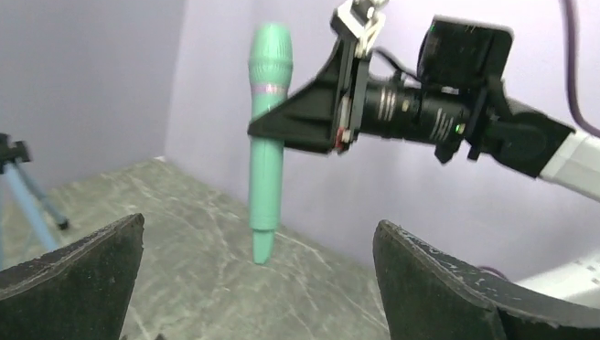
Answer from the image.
Which is further into the scene, pixel column 385, row 255 or pixel column 111, row 202?
Pixel column 111, row 202

Which is further into the scene, pixel column 147, row 167 or pixel column 412, row 207?
Pixel column 147, row 167

Which is further into the scene, pixel column 262, row 125 or pixel column 87, row 154?
Pixel column 87, row 154

distance from camera to pixel column 362, row 323?
674 mm

What's the straight distance from pixel column 412, row 207 over to pixel column 262, row 125?
514 mm

